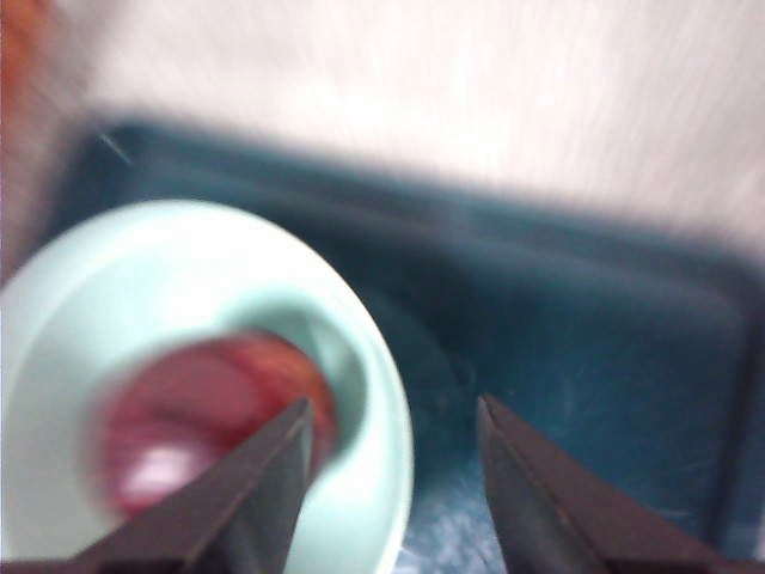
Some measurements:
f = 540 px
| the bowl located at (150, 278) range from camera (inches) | 6.4 |
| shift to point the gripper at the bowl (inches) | 2.9 to the left and 0.6 up |
